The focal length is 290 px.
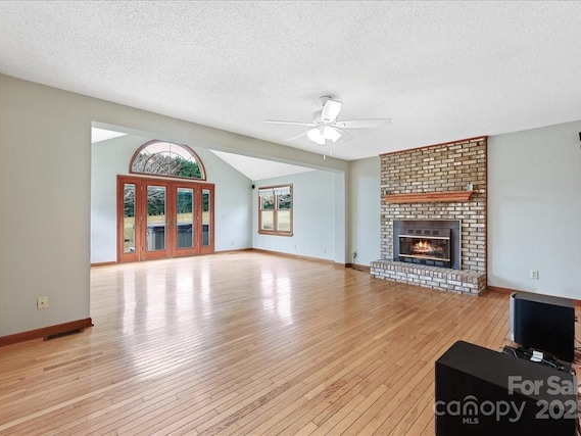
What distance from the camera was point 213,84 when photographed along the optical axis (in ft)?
9.21

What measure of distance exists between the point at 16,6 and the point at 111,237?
5.99 metres

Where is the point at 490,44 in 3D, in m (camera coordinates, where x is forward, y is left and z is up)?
(2.14, -1.48, 1.29)

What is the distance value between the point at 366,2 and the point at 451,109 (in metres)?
2.29

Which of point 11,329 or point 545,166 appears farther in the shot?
point 545,166

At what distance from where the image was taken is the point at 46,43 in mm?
2145

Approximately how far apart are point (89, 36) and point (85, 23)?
0.14 metres

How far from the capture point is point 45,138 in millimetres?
2823

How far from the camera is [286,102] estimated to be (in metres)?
3.25

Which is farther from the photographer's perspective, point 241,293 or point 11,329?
point 241,293

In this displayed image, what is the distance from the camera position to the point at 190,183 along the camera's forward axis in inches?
324

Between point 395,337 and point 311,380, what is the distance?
1.15m

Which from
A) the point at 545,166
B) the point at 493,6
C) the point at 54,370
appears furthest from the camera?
the point at 545,166

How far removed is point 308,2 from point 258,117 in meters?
2.11

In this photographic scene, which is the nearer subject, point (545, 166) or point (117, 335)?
point (117, 335)

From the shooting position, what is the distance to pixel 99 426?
1631mm

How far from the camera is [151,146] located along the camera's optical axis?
24.5 feet

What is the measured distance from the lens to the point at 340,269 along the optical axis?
6.49m

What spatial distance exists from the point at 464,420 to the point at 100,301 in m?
4.29

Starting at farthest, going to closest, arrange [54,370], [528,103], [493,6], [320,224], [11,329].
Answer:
[320,224]
[528,103]
[11,329]
[54,370]
[493,6]

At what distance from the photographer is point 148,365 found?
232 cm

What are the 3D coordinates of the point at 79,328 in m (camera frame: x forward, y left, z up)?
(2.97, 2.22, -1.16)

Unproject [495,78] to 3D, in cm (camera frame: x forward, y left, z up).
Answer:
(267, -189, 129)
